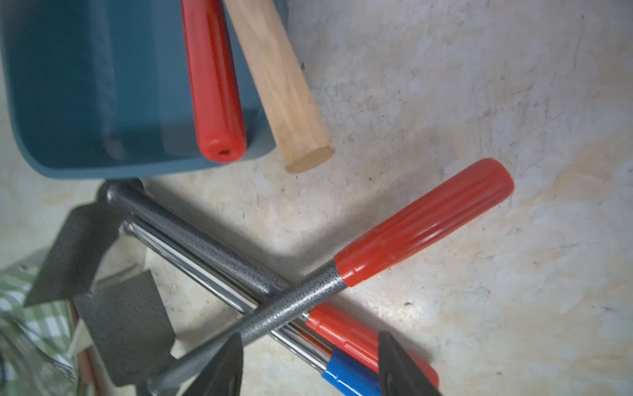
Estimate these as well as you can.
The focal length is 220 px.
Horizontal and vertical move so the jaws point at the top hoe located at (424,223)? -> Right 6 cm, then up 2 cm.
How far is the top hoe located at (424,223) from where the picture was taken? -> Approx. 13 cm.
